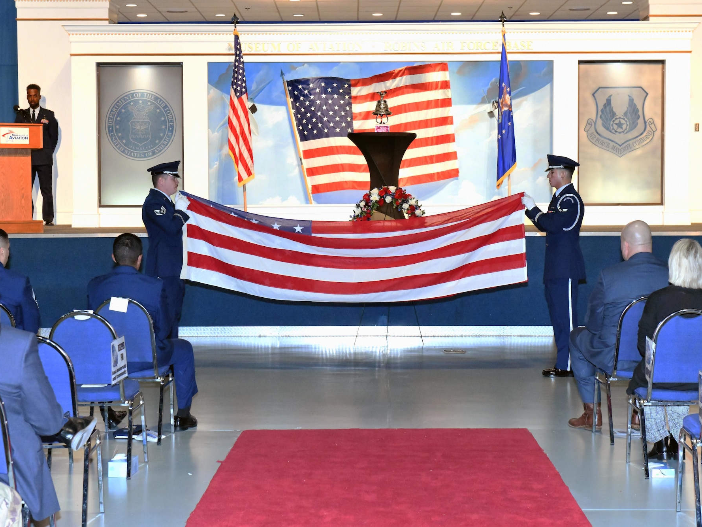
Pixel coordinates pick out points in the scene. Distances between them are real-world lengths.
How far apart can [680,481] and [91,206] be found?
9.51 m

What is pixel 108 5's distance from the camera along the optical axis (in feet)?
39.5

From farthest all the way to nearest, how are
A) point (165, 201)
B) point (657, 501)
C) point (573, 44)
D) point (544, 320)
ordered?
point (573, 44) > point (544, 320) > point (165, 201) > point (657, 501)

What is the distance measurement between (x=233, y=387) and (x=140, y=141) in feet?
21.4

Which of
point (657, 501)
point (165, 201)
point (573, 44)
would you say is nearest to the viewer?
point (657, 501)

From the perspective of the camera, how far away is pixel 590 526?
309cm

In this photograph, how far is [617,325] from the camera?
4.27 m

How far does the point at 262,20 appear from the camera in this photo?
14.7 metres

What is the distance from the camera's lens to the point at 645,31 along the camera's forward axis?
1118 centimetres

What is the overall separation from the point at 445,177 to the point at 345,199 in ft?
4.86

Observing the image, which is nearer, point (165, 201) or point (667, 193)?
point (165, 201)

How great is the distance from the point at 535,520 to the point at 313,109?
910 cm

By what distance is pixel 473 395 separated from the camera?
5482 millimetres

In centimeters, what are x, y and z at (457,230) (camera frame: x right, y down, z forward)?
(89, -28, 673)

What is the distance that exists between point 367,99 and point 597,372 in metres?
7.69

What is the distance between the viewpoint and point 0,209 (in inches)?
318

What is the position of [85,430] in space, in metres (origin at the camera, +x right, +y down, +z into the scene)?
(-0.97, 0.61, 2.93)

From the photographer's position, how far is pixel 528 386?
19.0ft

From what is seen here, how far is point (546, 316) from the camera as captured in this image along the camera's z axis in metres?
7.94

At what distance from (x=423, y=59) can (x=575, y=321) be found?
6240 millimetres

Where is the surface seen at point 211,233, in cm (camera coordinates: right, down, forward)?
(-116, -25, 667)

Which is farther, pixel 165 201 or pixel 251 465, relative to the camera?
pixel 165 201

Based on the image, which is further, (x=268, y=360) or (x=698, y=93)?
(x=698, y=93)
